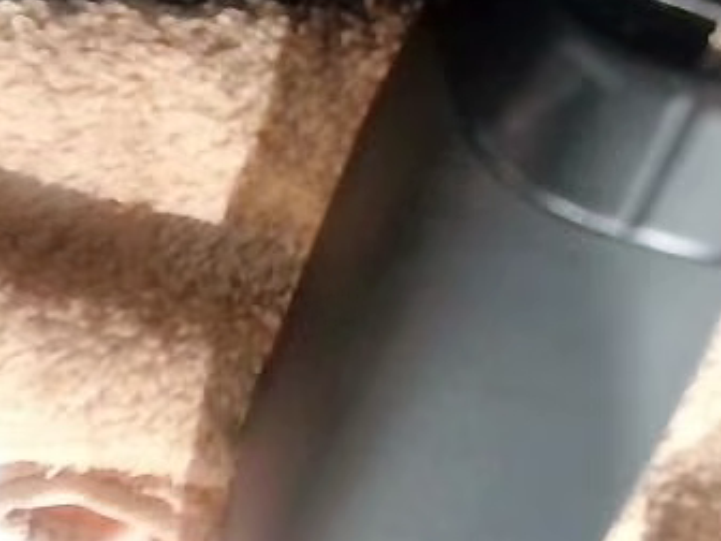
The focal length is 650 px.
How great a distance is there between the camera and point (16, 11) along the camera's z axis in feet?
0.211

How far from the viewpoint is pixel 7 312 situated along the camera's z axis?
0.071 metres

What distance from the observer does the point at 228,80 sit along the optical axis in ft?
0.222

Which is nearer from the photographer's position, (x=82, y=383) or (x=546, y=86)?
(x=546, y=86)

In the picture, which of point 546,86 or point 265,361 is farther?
point 265,361

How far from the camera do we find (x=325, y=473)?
0.062 meters

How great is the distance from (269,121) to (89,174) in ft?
0.073

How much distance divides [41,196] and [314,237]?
0.107ft

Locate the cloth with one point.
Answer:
[3, 228]

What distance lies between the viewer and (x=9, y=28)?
0.064 metres

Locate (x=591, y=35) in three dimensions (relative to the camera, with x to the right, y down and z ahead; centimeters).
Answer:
(1.8, -1.8, 5.3)

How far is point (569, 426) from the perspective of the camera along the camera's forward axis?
6.0 cm

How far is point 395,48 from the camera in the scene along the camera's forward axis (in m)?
0.065

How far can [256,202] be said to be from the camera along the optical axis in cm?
7.2

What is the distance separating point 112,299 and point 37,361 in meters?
0.011

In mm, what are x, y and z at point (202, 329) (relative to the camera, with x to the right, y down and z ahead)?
(-19, 7, 76)
